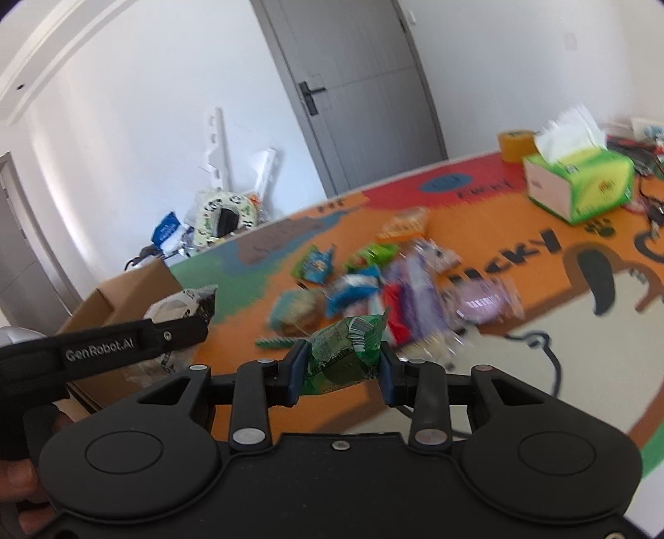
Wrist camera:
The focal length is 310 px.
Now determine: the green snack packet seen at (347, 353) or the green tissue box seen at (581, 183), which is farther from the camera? The green tissue box.
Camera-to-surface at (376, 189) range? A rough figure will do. Approx. 23 inches.
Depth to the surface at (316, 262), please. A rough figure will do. Approx. 14 inches.
